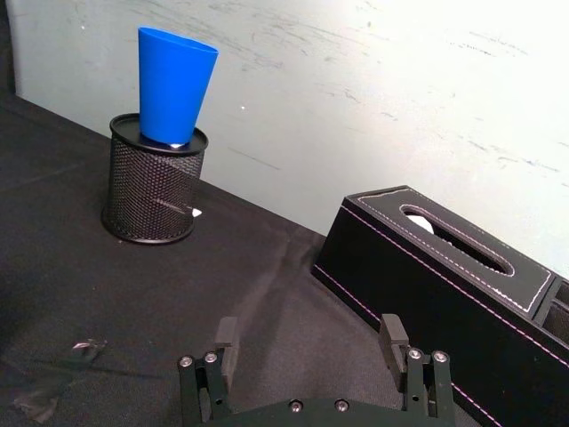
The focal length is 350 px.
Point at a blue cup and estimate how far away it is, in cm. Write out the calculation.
Location: (176, 64)
Edges: (139, 79), (202, 99)
Size in the image = √((202 - 139)² + (99 - 79)²) = 66 px
Physical size ≈ 5.0 cm
Distance = focal length · physical size / size in the image = 350 · 5.0 / 66 = 26.5 cm
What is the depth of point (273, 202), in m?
0.744
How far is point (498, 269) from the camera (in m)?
0.321
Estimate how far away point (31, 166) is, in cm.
37.5
